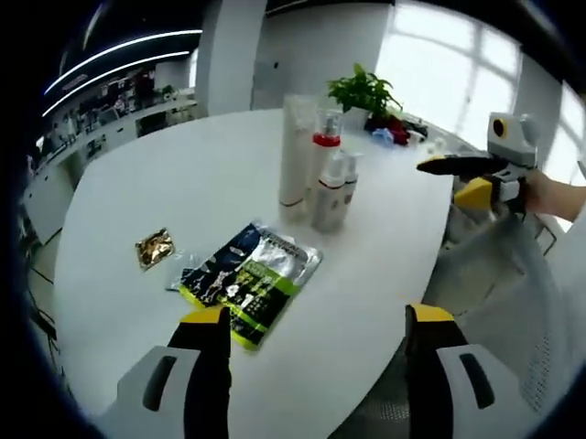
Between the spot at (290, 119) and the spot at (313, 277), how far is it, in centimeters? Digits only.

19.3

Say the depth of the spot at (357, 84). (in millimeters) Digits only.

815

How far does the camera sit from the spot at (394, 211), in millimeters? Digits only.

382

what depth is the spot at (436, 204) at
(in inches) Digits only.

17.8

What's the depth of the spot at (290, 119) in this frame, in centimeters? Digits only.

19.9

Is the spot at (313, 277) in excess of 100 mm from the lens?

yes

